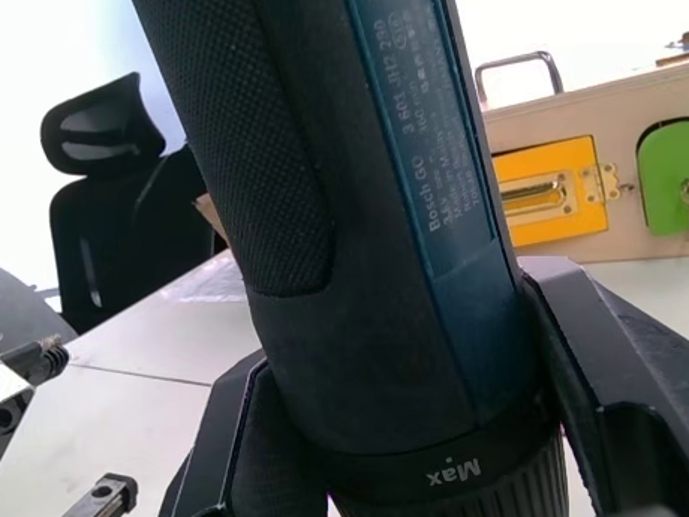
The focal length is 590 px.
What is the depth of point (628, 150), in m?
0.394
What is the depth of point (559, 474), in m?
0.083
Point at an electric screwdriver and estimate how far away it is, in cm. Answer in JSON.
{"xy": [313, 63], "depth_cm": 5.7}
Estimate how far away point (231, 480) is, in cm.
6.5
